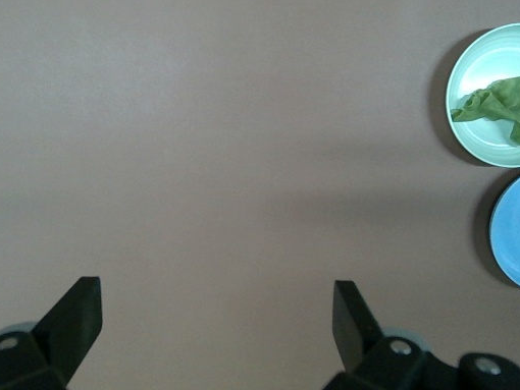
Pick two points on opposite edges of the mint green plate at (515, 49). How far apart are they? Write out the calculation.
Physical size ≈ 19.8 cm
Edges: (505, 25), (505, 166)
Size in the image = 166 - 25 = 141 px
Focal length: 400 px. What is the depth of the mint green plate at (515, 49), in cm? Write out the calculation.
Depth = focal length × physical size / size in the image = 400 × 19.8 / 141 = 56.2 cm
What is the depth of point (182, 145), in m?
0.571
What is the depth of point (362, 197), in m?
0.582
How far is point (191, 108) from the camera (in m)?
0.566
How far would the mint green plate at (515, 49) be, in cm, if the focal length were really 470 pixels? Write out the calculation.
Depth = focal length × physical size / size in the image = 470 × 19.8 / 141 = 66.0 cm
